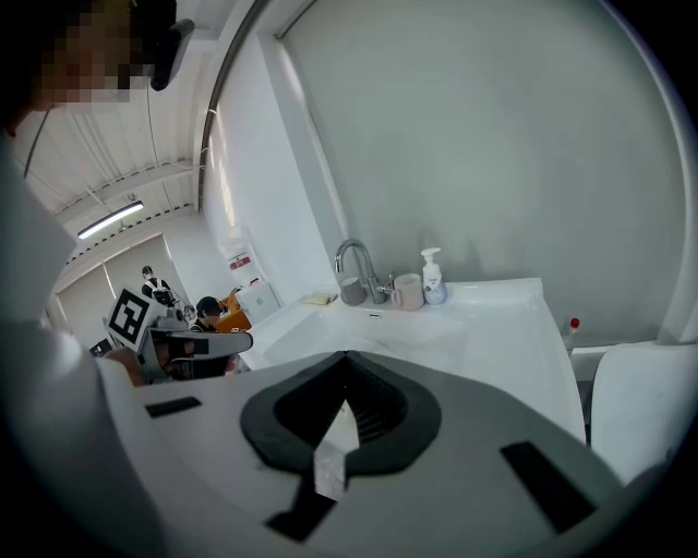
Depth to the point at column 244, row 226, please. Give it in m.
Somewhere near 1.372 m.
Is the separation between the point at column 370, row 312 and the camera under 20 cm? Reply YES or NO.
NO.
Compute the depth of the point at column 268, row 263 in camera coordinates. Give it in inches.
51.6 in or so.
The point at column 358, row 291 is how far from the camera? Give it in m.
0.629 m from the camera.
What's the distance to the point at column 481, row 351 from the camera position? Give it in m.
Maybe 0.283 m.
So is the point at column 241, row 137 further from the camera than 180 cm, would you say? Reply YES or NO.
NO.
